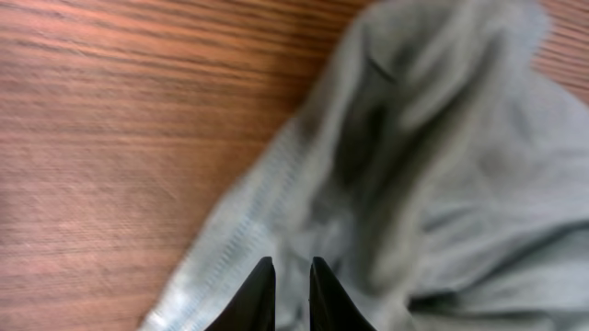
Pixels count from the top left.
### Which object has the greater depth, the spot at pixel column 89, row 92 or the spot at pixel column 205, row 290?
The spot at pixel column 205, row 290

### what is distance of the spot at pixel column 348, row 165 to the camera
0.108 m

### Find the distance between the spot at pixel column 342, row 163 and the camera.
0.107 m

